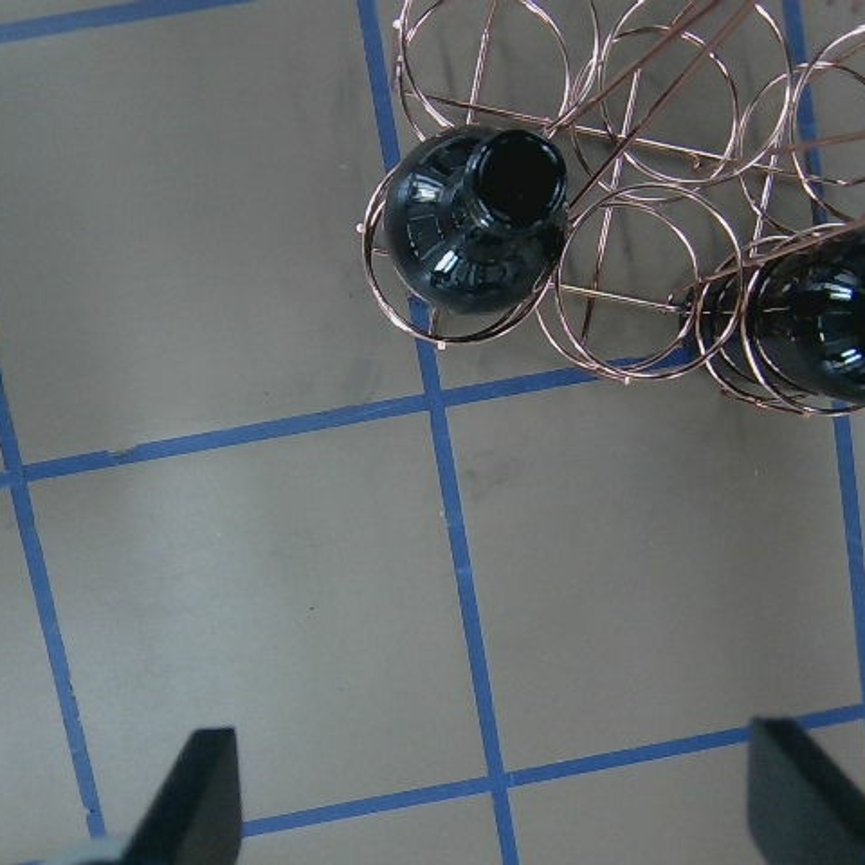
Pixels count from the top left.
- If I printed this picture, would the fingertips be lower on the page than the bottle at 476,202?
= yes
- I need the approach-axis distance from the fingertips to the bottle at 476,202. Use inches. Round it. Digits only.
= 3
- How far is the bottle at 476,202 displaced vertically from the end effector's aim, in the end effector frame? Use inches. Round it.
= 4 up
